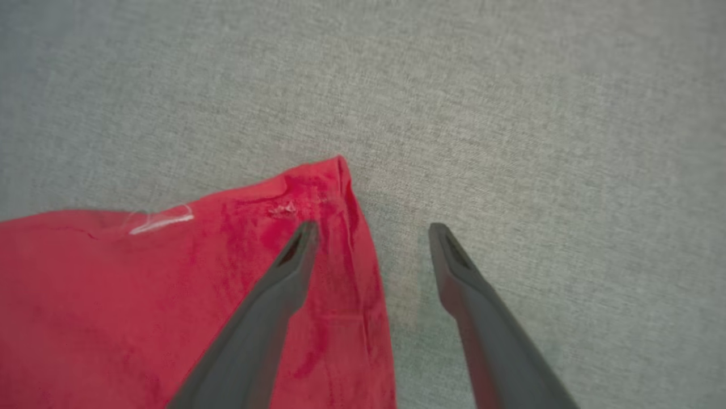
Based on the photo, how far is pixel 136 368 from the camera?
12.1 cm

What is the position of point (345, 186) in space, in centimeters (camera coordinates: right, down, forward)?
(-0.7, -0.6, 11.5)

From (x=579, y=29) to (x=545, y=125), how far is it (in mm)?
52

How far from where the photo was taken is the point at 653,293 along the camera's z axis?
0.117m

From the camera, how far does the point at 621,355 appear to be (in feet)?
0.381

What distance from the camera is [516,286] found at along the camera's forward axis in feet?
0.389

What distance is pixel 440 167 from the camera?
0.400 ft

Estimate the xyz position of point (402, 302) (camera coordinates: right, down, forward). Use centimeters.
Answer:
(1.8, 4.3, 12.0)

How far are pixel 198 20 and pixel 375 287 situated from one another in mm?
150

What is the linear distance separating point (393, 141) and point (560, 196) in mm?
77

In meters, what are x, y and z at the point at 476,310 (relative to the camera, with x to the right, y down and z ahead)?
(0.029, 0.027, 0.069)

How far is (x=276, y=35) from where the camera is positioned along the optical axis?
128 millimetres

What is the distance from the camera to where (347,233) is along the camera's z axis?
0.116m

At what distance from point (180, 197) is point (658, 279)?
21.8 cm

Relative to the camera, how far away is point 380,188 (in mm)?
122

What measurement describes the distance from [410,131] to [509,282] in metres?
0.078

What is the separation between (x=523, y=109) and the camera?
123 millimetres

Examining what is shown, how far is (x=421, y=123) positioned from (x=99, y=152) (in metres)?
0.154
